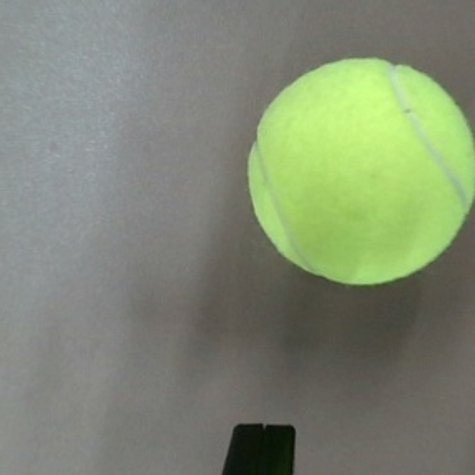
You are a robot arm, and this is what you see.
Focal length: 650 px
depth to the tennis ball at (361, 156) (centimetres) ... 15
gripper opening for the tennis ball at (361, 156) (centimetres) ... 6
